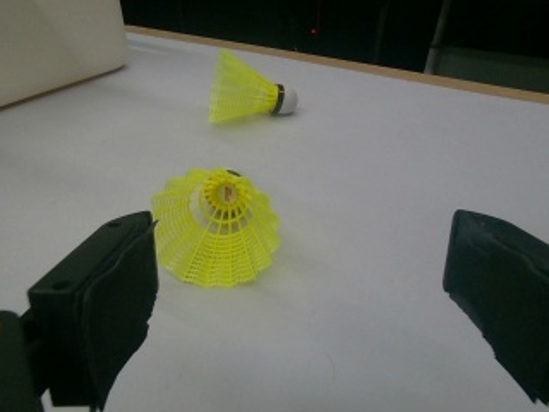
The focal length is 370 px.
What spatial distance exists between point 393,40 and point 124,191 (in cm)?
171.8

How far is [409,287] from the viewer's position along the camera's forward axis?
194 mm

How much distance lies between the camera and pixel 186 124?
34.1cm

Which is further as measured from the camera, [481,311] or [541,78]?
[541,78]

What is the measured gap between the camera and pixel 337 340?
169mm

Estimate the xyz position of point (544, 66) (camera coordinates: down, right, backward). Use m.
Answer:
(-0.496, 0.958, -1.328)

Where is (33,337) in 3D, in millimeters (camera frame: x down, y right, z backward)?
(22, -40, -61)

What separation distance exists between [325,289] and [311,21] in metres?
1.927

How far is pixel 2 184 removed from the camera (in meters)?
0.262

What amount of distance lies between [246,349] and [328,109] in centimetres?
26.9

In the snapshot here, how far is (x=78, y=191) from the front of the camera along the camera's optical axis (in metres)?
0.256

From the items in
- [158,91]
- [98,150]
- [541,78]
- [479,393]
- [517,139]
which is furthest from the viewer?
[541,78]

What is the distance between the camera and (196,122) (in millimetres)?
343

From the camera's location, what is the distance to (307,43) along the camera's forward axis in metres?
1.903

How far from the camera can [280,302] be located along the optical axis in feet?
0.607

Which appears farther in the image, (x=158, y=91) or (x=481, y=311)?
(x=158, y=91)

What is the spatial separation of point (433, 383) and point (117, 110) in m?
0.346
